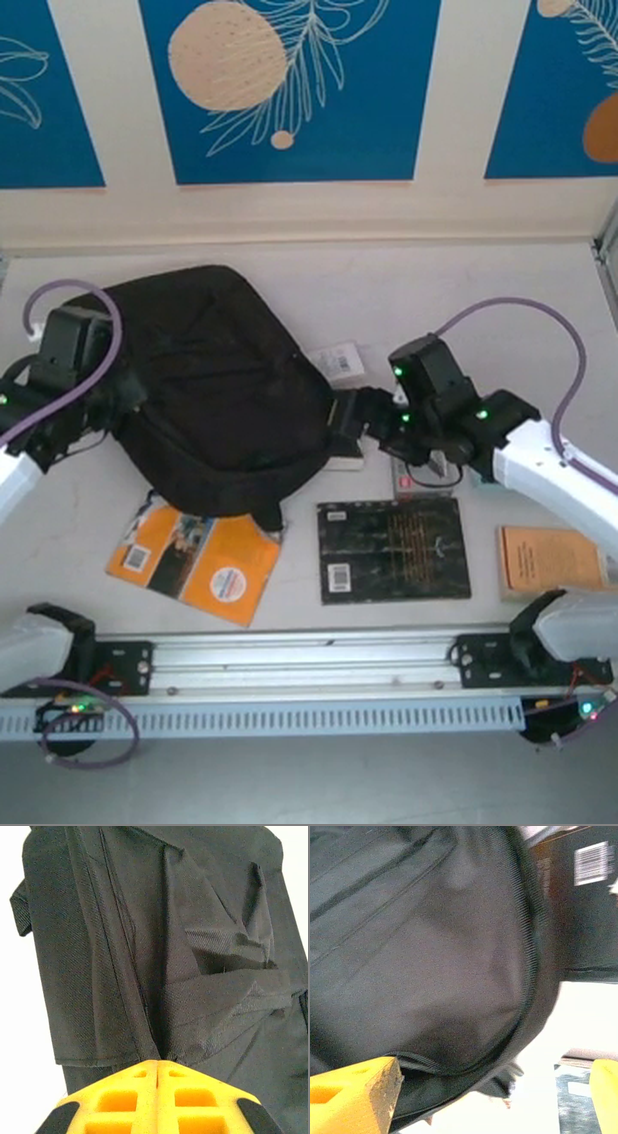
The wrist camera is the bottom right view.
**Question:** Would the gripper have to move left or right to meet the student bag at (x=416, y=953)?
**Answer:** Left

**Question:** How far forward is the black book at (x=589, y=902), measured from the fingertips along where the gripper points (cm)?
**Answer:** 14.2cm

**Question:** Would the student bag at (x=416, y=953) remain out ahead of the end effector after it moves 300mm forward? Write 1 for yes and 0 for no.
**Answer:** 0

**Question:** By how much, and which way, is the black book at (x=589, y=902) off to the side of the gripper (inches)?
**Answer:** 3.0in to the right

